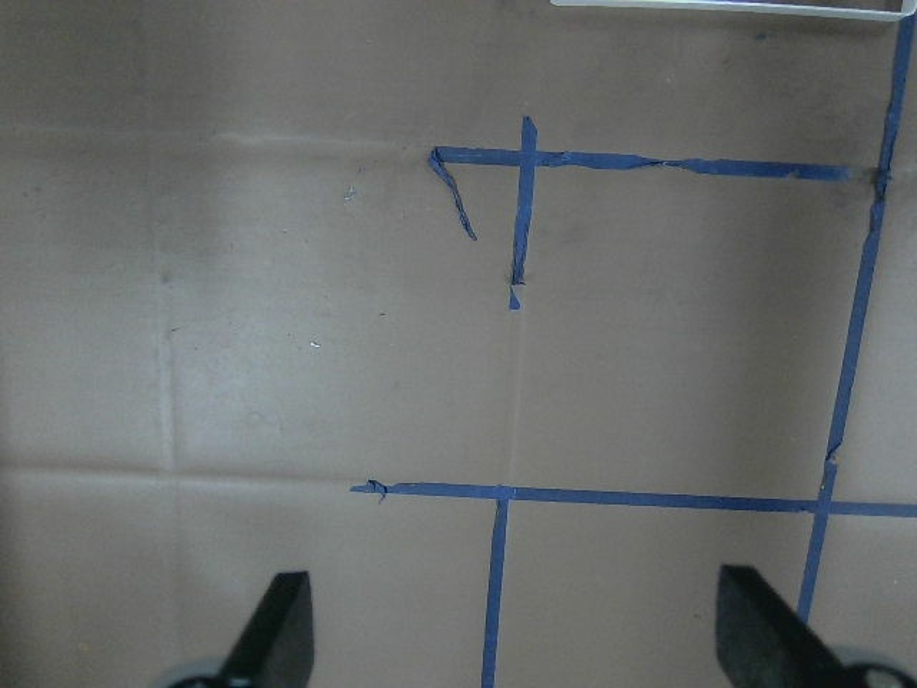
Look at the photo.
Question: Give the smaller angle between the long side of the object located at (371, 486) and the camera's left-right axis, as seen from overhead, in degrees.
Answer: 2 deg

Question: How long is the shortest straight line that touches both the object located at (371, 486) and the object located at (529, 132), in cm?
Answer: 14.9 cm

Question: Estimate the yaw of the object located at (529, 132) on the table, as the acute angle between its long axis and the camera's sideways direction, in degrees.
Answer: 86 deg

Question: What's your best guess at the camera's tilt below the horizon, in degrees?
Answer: 77 deg

